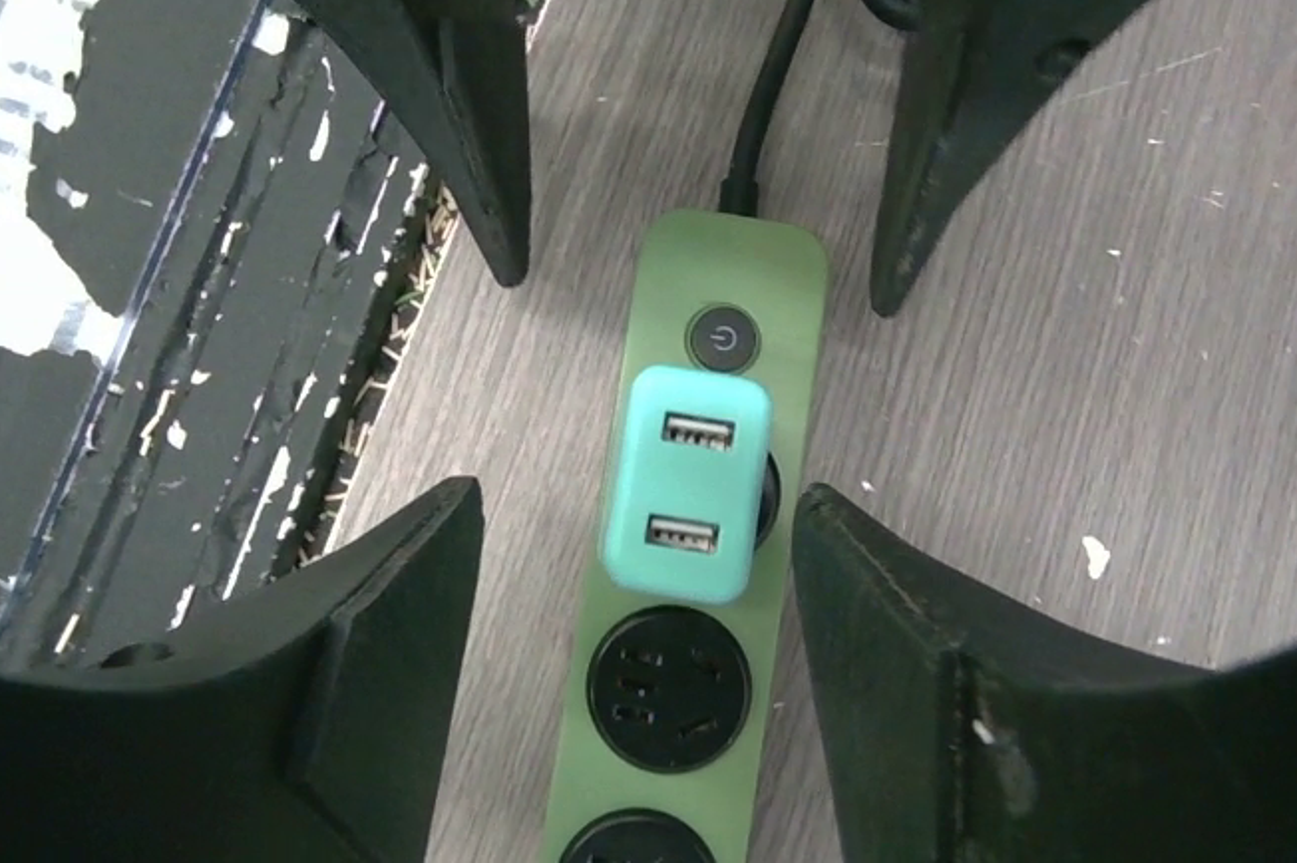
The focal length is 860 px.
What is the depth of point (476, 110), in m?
0.163
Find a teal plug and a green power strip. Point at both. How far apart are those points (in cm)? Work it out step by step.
Teal plug: at (679, 543), depth: about 14.8 cm
Green power strip: at (731, 271), depth: about 20.2 cm
Difference in the image plane: about 5.6 cm
Depth difference = 20.2 - 14.8 = 5.4 cm
Straight-line distance = sqrt(difference in the image plane^2 + depth difference^2) = sqrt(5.6^2 + 5.4^2) = 7.8 cm
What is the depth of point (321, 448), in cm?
22.5
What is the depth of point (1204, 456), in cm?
22.8
